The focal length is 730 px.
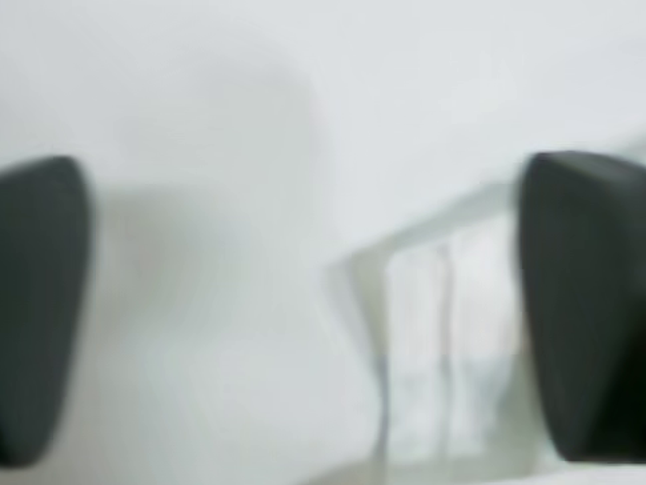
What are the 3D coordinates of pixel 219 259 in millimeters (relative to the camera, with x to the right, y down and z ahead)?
(-30, 5, 211)

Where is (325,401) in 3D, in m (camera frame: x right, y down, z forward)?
(0.001, 0.045, 0.205)

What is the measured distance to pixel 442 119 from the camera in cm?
19.3

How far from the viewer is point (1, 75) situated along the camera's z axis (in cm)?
22.0

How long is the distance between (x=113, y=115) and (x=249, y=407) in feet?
0.311

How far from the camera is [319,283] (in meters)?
0.204

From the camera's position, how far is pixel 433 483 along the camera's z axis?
19.8 cm

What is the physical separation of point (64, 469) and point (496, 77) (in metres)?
0.173

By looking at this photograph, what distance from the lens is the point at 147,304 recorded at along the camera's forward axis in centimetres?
21.6

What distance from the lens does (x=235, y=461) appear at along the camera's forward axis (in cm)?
21.2

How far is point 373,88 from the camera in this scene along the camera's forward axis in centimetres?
19.8

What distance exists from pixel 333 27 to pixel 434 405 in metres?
0.107

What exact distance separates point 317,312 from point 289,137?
0.050 m

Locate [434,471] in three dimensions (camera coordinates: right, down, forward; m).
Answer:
(0.031, 0.062, 0.198)

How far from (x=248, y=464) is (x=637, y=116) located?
0.143 metres

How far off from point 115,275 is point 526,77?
130mm

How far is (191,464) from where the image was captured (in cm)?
21.5

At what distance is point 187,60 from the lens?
20.9 centimetres
